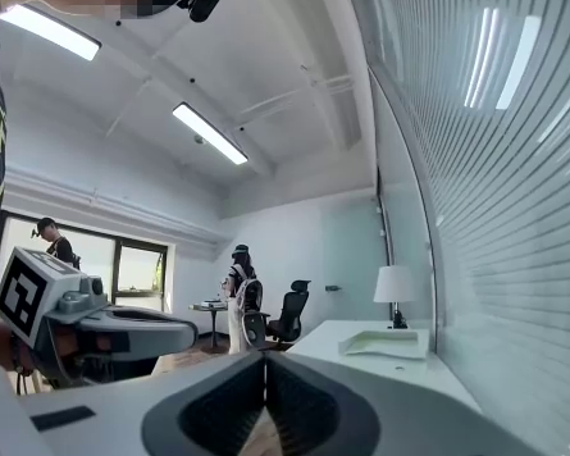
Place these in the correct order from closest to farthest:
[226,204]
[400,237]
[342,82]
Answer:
[400,237] < [342,82] < [226,204]

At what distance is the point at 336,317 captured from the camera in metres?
2.645

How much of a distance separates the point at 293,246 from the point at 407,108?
271.9 centimetres

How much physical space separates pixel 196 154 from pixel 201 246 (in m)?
1.823

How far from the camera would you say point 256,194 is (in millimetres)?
4006

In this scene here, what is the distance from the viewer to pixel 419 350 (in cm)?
53.9

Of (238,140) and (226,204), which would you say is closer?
(238,140)

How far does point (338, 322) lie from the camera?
129.2cm

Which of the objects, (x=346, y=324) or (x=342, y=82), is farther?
(x=342, y=82)

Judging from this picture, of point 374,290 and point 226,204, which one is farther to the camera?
point 226,204

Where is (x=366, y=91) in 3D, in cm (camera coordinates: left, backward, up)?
(-72.1, -148.5, 119.5)

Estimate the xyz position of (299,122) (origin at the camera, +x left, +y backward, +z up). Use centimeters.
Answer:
(-25.3, -307.2, 175.8)

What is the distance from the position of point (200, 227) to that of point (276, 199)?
154.0 centimetres

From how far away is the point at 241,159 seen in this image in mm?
2820

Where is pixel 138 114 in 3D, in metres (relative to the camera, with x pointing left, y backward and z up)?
(2.071, -2.213, 1.753)

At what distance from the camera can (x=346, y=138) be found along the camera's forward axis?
11.095 ft

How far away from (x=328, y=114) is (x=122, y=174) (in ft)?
10.532

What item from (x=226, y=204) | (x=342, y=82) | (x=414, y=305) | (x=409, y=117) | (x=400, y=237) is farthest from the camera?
(x=226, y=204)

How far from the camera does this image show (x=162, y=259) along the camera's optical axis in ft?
10.125

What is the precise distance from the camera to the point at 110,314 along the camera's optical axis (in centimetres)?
12.1

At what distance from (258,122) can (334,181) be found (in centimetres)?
164.0

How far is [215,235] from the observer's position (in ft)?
12.273

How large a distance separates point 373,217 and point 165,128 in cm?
353.9
